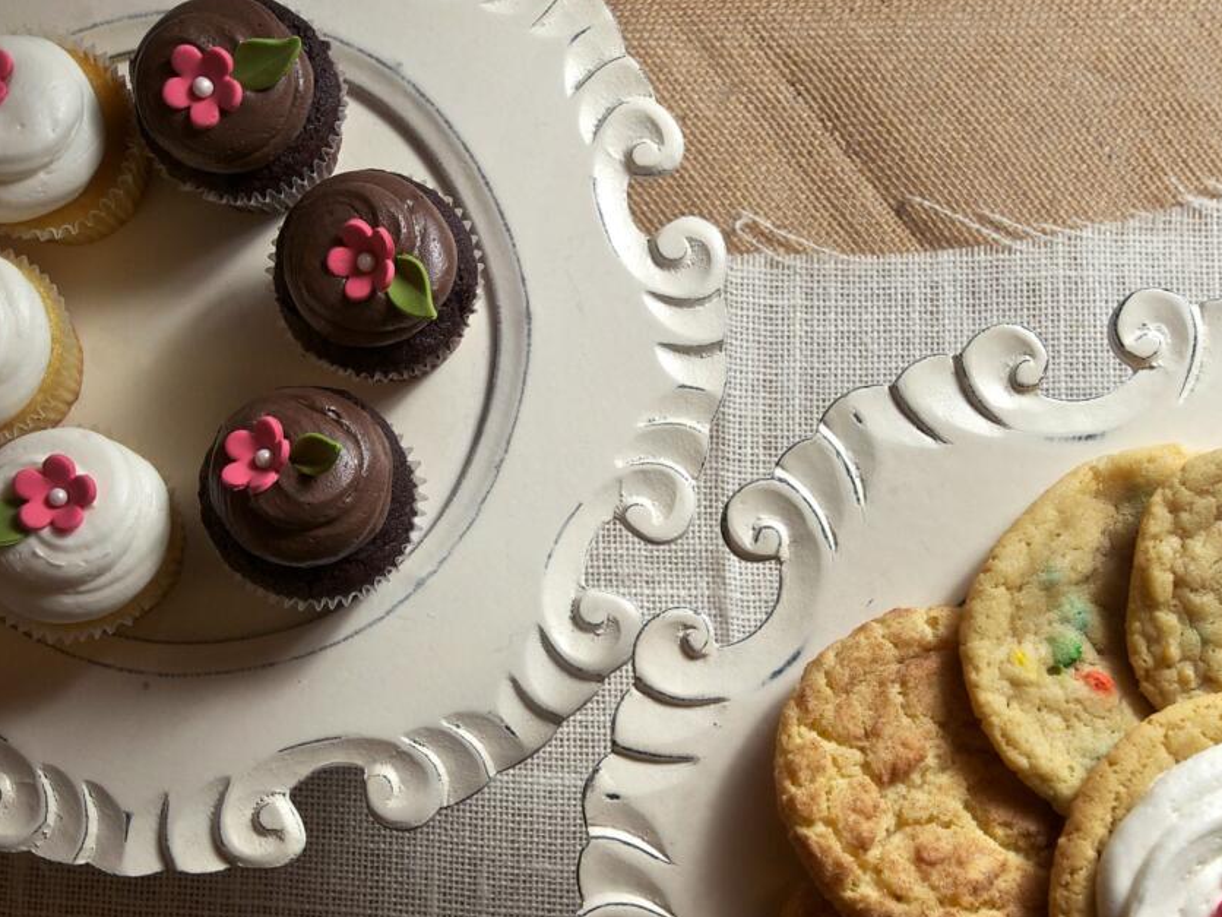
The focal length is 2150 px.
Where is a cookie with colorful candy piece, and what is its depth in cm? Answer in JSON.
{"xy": [1063, 622], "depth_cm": 49.2}
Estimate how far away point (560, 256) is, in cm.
55.3
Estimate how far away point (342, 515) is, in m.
0.522
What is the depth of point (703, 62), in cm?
68.8
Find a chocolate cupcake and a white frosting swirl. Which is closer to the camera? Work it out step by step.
Chocolate cupcake: at (309, 496), depth ≈ 51.7 cm
White frosting swirl: at (1193, 884), depth ≈ 46.1 cm
Depths: 46.1 < 51.7
Closer to the camera: white frosting swirl
